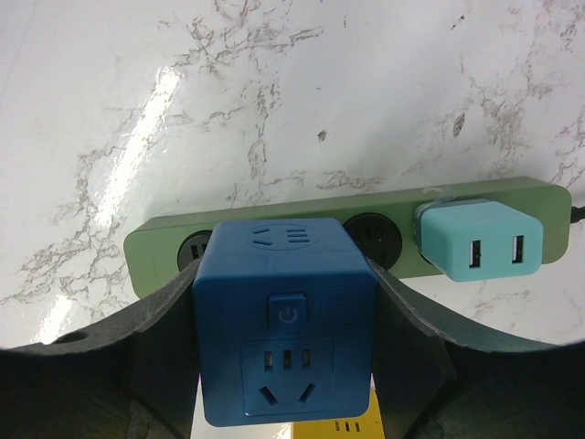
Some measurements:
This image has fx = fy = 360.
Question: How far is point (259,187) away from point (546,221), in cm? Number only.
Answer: 16.2

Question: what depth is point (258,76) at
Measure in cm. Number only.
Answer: 20.4

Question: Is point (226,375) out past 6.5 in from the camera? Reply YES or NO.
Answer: NO

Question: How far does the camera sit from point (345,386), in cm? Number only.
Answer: 12.0

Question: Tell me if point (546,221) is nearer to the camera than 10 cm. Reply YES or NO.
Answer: NO

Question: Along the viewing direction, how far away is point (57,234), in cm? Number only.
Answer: 23.0

